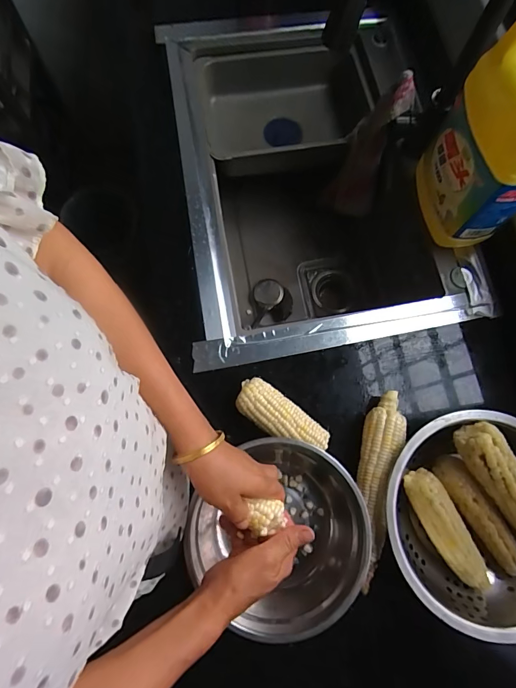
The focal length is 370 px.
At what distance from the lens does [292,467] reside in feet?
1.71

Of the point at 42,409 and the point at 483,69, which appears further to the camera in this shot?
the point at 483,69

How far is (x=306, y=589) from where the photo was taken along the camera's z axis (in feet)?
1.53

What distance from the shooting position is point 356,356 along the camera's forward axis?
1.925 ft

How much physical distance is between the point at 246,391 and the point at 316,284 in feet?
1.49

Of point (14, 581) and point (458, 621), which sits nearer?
point (14, 581)

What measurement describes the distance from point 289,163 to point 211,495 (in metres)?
0.68

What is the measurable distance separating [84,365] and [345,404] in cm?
44.7

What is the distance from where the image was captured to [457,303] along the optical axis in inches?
24.72

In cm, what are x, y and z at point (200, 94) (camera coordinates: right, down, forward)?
(-11.8, -51.0, 75.0)

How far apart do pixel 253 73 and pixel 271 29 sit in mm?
84

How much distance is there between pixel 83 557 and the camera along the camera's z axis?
171mm

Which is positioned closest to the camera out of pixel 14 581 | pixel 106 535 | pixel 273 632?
pixel 14 581

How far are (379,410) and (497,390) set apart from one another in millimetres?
264

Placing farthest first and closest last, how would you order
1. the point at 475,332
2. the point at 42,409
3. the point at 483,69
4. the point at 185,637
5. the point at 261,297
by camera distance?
the point at 261,297 → the point at 475,332 → the point at 483,69 → the point at 185,637 → the point at 42,409

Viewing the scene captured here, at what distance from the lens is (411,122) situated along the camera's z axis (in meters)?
0.66

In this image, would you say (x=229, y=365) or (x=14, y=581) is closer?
(x=14, y=581)

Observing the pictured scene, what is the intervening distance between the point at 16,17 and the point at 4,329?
1595mm

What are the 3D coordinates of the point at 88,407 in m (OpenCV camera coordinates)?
(-0.089, 0.033, 0.190)

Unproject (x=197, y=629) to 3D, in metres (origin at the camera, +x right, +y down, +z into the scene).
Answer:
(-0.055, 0.258, 0.326)

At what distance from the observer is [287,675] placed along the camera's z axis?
2.854 ft

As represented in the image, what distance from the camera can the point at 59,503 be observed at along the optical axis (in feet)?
0.54

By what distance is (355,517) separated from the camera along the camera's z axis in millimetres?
480
